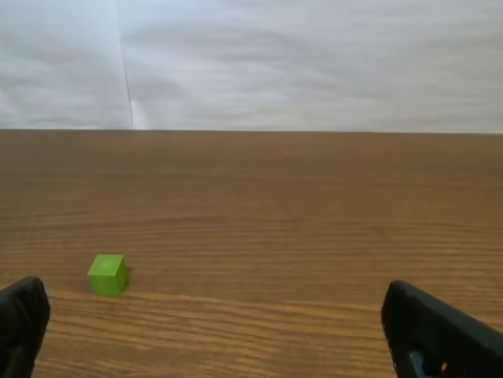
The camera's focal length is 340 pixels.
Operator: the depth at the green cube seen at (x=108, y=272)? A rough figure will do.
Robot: Maybe 31 centimetres.
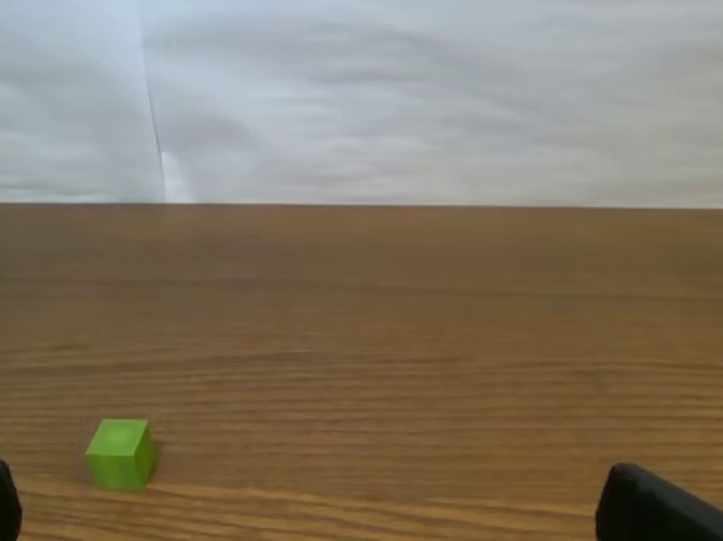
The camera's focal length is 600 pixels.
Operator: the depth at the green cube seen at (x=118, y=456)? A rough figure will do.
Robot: Maybe 31 centimetres.
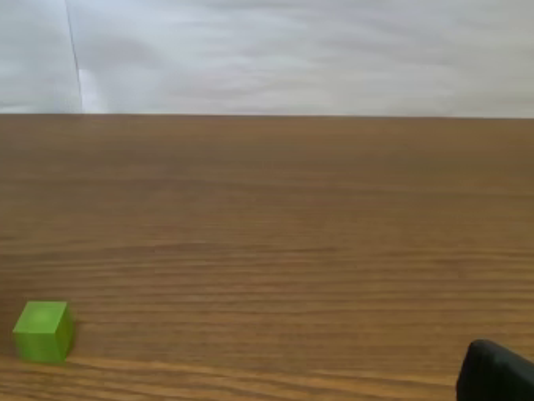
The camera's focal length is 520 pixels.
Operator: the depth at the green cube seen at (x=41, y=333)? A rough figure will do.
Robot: Maybe 31 centimetres.
